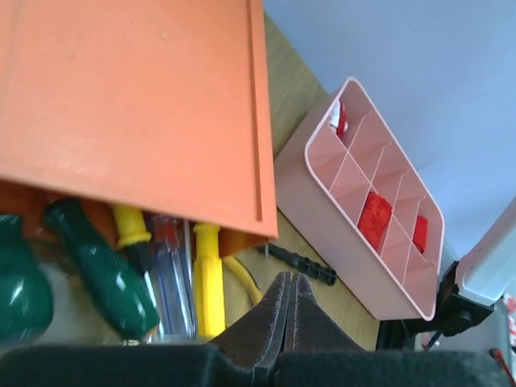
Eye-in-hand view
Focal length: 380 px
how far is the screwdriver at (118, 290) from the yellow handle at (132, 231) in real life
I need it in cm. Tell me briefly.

Looks like 4.1 centimetres.

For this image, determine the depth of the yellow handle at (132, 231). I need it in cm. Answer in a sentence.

I'd say 22.3 centimetres.

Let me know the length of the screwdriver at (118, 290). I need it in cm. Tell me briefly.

8.5 centimetres.

